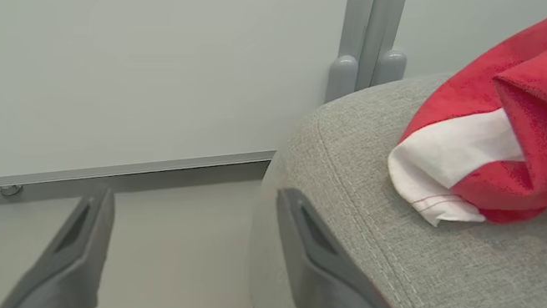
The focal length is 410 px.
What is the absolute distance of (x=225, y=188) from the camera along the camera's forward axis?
724 mm

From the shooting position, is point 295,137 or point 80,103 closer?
point 295,137

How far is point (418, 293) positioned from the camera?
0.211m

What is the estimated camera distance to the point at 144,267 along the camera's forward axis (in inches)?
22.87

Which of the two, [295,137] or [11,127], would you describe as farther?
[11,127]

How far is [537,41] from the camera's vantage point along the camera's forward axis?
0.756 ft

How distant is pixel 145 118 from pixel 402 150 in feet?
1.454

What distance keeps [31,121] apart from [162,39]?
0.766 ft

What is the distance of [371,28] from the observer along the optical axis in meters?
0.601

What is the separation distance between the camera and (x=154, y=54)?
1.762ft

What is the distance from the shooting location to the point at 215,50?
21.98 inches

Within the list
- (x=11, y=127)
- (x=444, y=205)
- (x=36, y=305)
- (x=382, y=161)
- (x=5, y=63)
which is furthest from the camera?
(x=11, y=127)

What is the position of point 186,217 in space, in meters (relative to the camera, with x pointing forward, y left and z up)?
(0.663, 0.142, -0.106)

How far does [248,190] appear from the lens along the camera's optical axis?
0.726 metres

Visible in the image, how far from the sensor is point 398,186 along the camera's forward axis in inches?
9.32

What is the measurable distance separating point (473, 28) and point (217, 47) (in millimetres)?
357

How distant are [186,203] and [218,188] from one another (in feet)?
0.216

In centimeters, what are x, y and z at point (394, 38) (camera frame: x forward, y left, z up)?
(61.6, -16.2, 15.8)

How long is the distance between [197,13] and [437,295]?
434mm

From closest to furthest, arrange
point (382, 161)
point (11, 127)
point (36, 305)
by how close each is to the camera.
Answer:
1. point (36, 305)
2. point (382, 161)
3. point (11, 127)

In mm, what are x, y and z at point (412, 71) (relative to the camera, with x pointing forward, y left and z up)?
(661, -198, 121)

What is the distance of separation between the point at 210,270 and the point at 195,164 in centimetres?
17.7

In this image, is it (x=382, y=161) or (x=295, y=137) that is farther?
(x=295, y=137)
